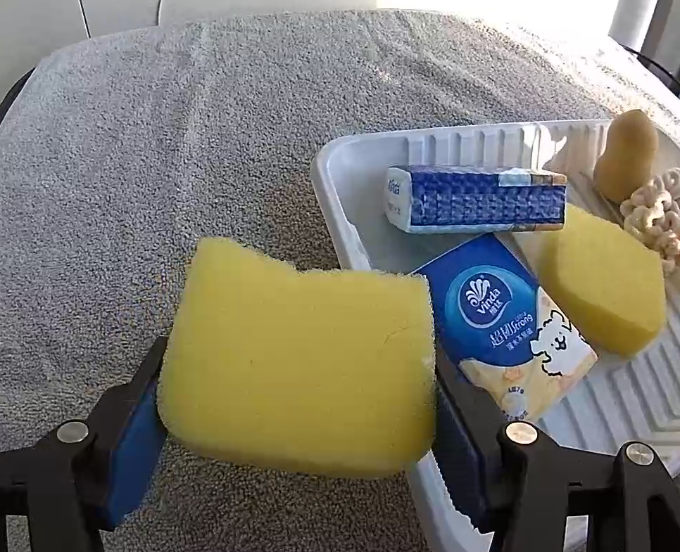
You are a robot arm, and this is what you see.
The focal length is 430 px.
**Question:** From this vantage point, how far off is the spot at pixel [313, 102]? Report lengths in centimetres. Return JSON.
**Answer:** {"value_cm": 27.2}

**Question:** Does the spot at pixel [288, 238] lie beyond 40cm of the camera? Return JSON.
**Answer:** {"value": false}

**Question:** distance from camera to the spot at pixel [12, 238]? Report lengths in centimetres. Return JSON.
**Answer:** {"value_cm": 19.0}

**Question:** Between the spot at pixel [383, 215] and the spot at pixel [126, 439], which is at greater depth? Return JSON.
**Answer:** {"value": "spot at pixel [383, 215]"}

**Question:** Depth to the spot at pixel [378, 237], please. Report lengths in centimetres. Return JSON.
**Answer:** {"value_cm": 20.3}

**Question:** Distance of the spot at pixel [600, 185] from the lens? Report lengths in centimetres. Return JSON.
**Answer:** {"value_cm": 23.1}

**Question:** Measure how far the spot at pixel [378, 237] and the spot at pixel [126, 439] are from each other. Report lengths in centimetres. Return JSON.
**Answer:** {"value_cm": 15.1}

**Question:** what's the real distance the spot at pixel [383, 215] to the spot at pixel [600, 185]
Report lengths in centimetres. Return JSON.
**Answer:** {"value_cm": 14.6}

